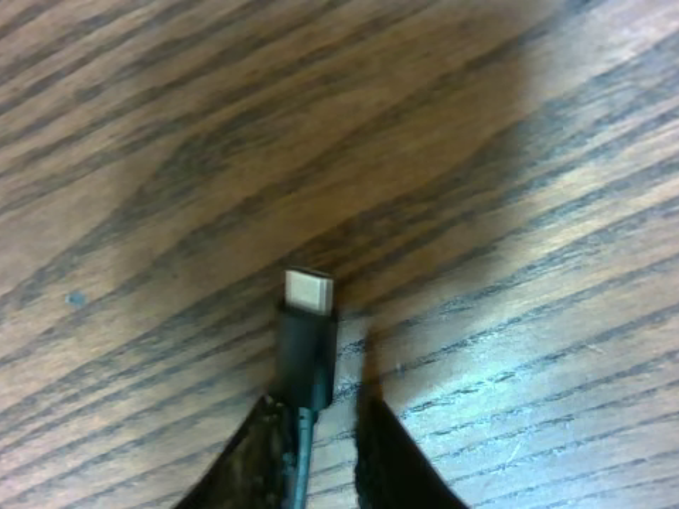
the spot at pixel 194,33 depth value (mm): 70
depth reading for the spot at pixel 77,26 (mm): 71
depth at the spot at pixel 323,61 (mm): 70
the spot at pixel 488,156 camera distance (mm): 74
